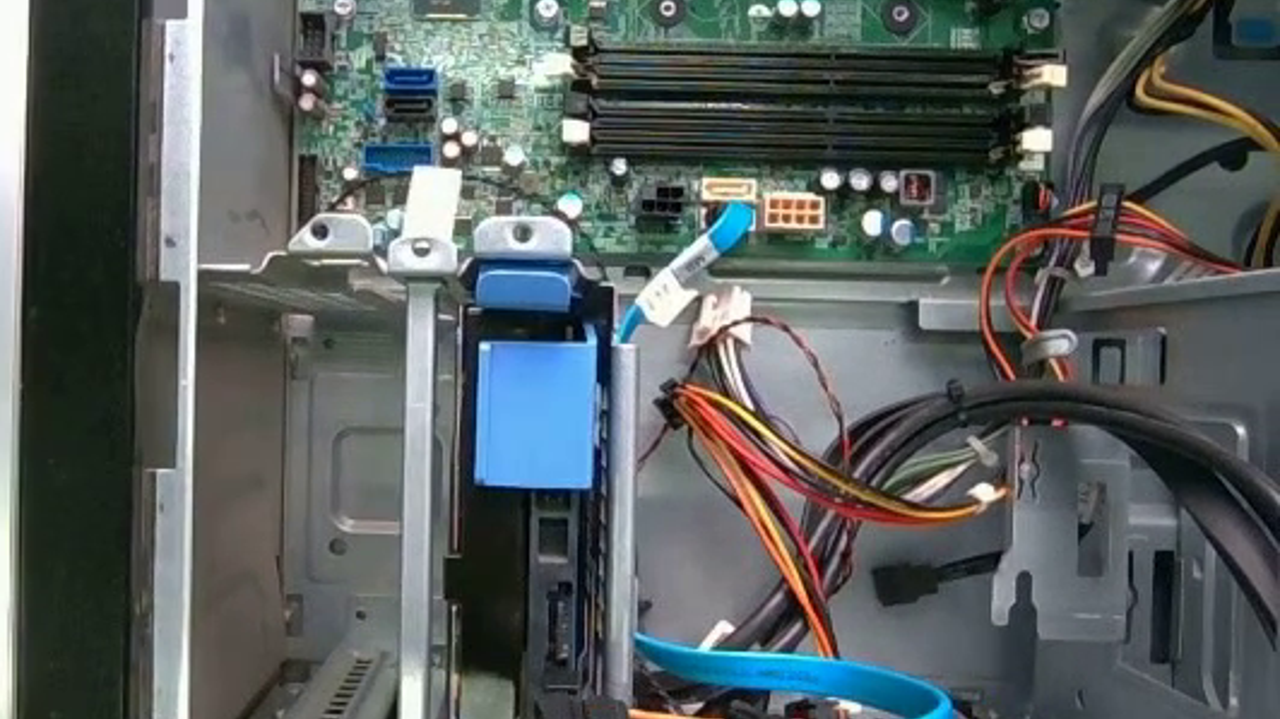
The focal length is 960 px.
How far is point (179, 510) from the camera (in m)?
0.165
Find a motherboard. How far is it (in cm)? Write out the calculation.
Position in the image: (609, 1)
Edge pixels: (299, 25), (1055, 25)
Apparent size = 1055 - 299 = 756 px
Physical size ≈ 24.6 cm
Depth = focal length × physical size / apparent size = 960 × 24.6 / 756 = 31.2 cm
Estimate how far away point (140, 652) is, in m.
0.162
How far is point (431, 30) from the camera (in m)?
0.315
